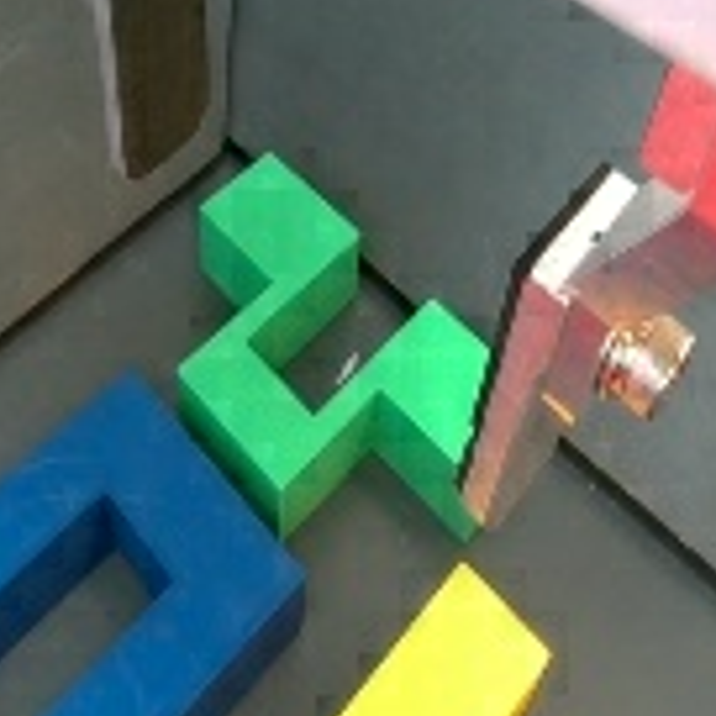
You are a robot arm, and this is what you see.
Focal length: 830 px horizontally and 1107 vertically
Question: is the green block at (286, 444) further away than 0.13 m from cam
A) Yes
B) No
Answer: A

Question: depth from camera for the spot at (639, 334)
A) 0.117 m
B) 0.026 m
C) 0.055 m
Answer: A

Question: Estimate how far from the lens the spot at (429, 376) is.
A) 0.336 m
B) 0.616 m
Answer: A

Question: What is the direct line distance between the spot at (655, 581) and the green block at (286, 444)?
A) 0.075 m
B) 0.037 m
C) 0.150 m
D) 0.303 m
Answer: C

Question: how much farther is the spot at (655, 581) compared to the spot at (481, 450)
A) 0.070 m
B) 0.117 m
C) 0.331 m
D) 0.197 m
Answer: D

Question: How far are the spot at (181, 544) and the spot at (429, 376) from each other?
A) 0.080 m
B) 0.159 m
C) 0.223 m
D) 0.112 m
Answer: D

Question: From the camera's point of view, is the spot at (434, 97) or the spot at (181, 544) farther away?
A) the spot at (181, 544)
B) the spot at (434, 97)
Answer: B

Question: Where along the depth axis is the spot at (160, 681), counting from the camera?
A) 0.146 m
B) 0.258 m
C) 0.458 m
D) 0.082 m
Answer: B

